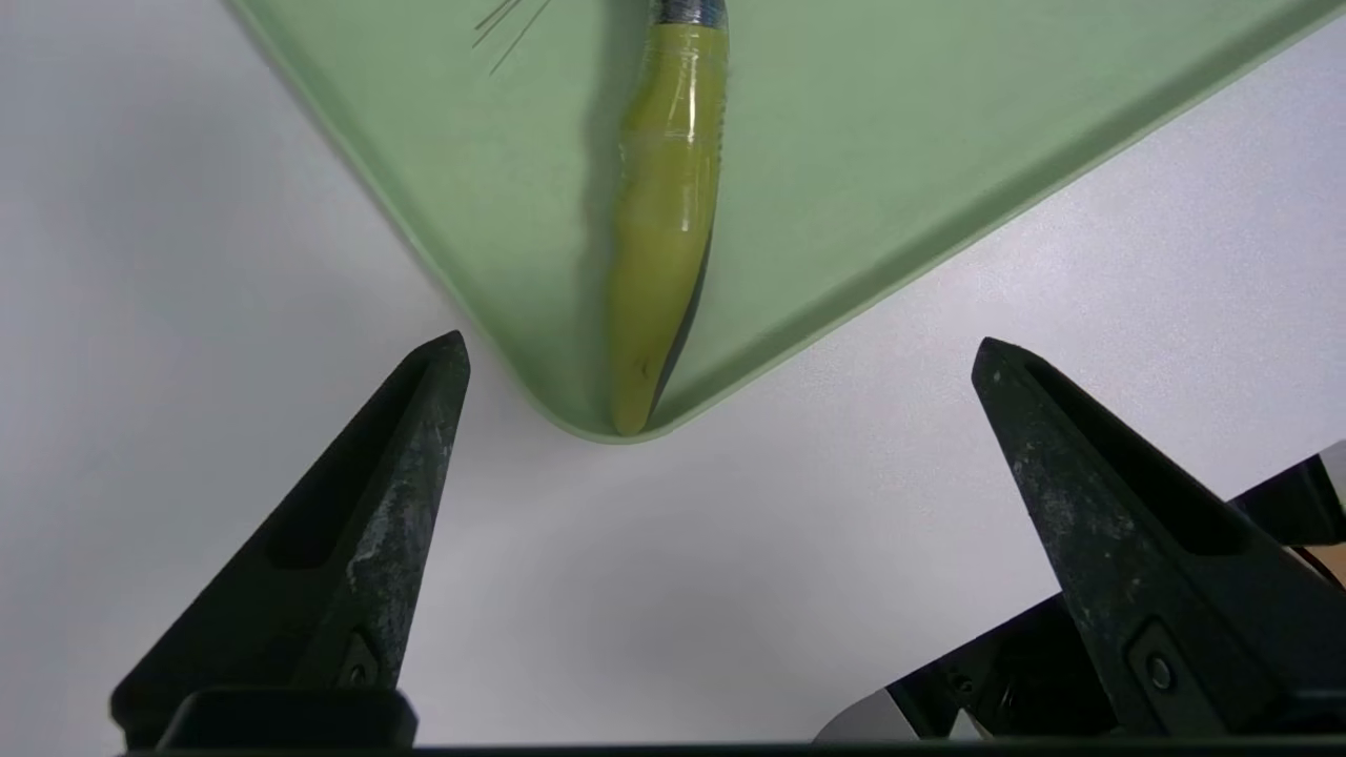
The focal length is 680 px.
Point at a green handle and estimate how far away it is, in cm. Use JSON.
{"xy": [658, 230], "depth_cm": 18.6}
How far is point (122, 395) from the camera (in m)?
0.224
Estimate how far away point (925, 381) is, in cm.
23.0
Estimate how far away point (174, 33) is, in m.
0.196
